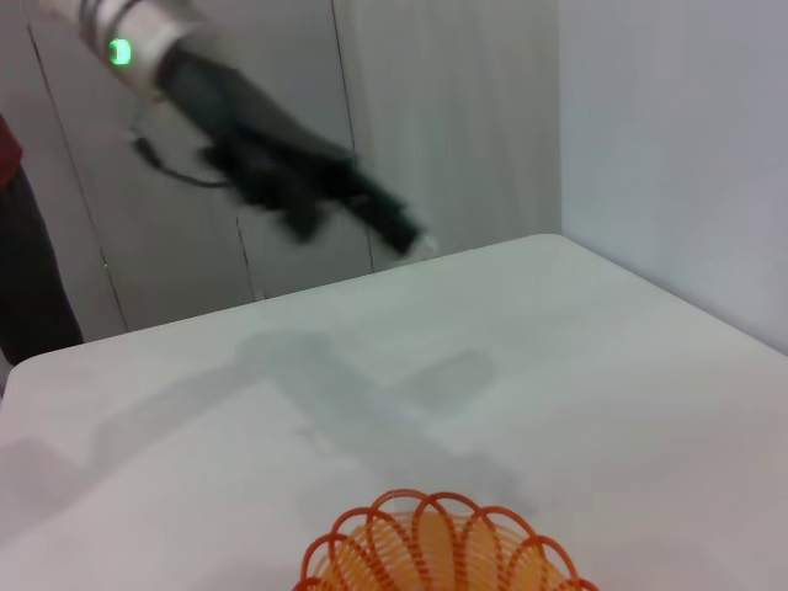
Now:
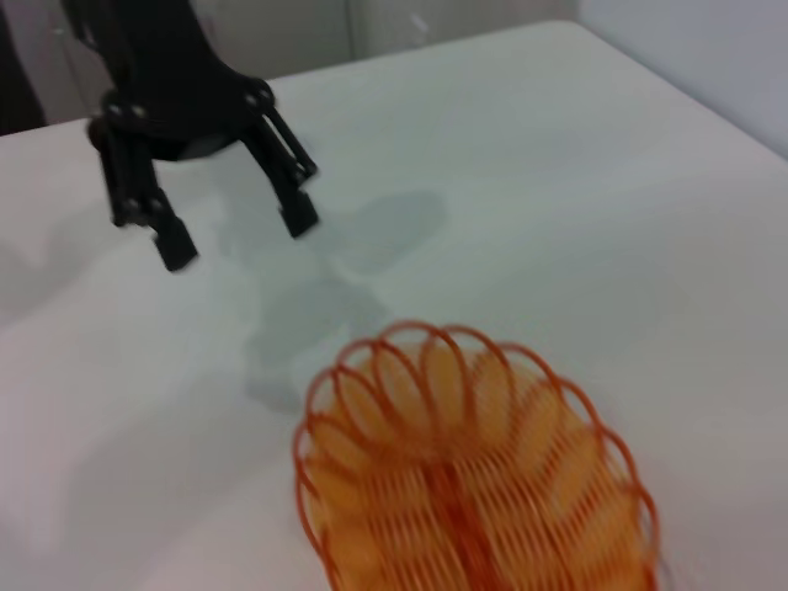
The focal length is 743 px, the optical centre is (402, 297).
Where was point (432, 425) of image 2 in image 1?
out of view
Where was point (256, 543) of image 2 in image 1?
out of view
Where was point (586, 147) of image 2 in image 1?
[572, 336]
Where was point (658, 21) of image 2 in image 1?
[628, 227]
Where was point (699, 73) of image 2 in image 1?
[671, 268]
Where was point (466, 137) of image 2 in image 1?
[462, 331]
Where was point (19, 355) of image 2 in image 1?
[43, 542]
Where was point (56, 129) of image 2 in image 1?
[95, 342]
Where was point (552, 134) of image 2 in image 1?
[541, 326]
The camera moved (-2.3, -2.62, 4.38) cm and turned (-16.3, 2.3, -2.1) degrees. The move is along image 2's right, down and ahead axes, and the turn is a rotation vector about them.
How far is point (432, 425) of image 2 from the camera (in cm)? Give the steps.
Same point in image 1: out of view, so can't triangulate
Estimated depth: about 37.2 cm
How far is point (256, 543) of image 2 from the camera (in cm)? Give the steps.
Same point in image 1: out of view, so can't triangulate
Estimated depth: about 35.2 cm
